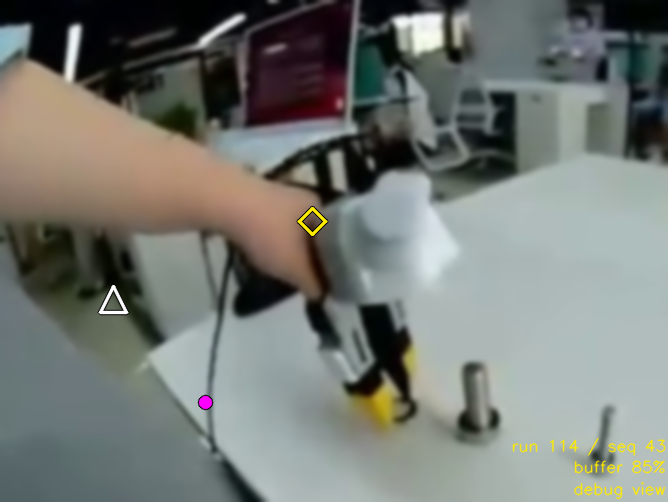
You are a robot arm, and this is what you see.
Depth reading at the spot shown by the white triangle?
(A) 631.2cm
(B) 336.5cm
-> B
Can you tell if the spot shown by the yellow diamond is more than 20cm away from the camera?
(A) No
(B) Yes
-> B
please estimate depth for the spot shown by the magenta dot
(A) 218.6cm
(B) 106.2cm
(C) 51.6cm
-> C
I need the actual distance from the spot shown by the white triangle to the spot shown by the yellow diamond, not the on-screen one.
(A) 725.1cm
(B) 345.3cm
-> B
